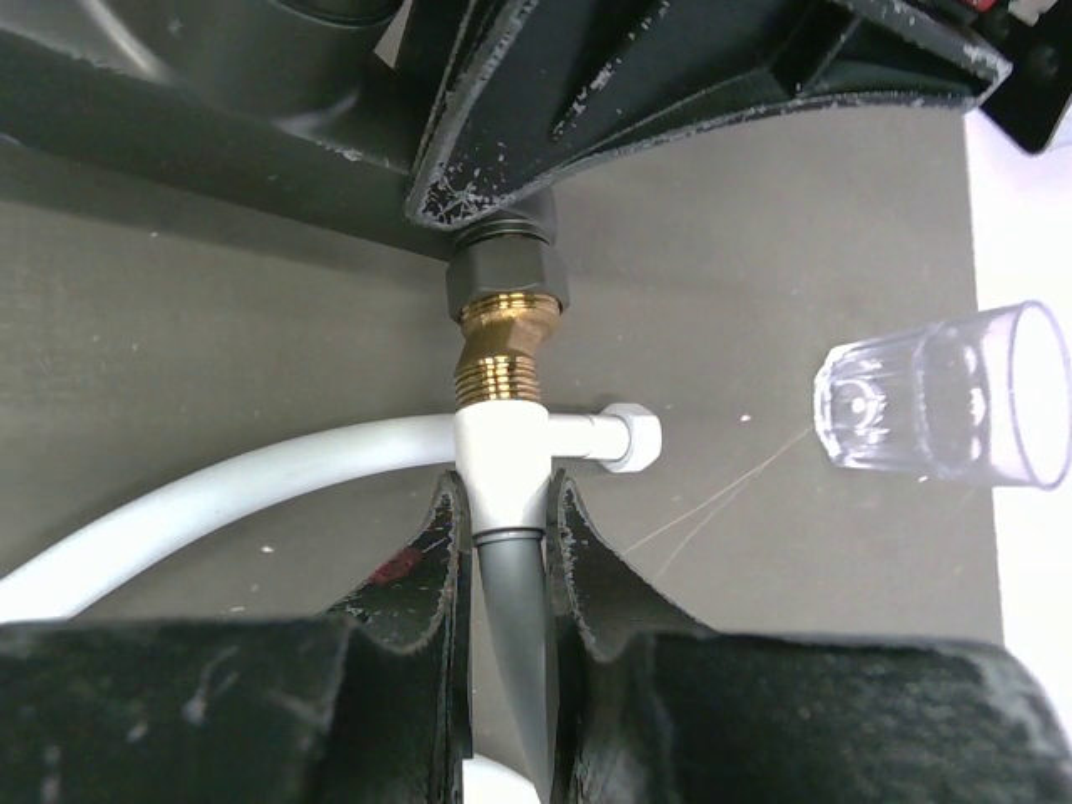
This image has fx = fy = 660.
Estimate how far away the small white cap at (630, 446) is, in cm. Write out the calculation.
True size: about 2.3 cm
Endpoints: (630, 404), (630, 471)
Apparent size = 471 - 404 = 67 px
Depth = focal length * true size / apparent size = 660 * 2.3 / 67 = 22.7 cm
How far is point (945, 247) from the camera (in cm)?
45.5
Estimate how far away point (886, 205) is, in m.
0.405
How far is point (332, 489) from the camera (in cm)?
18.0
